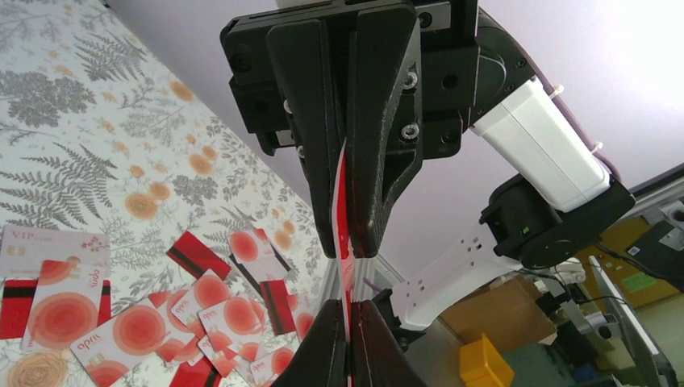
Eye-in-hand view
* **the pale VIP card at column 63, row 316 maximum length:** 8.5 centimeters.
